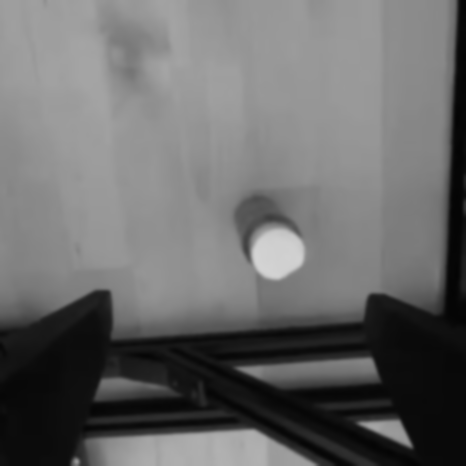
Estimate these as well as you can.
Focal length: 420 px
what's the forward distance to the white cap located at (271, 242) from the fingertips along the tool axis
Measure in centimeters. 10.0 cm
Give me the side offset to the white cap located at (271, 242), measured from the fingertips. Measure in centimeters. right by 2.6 cm
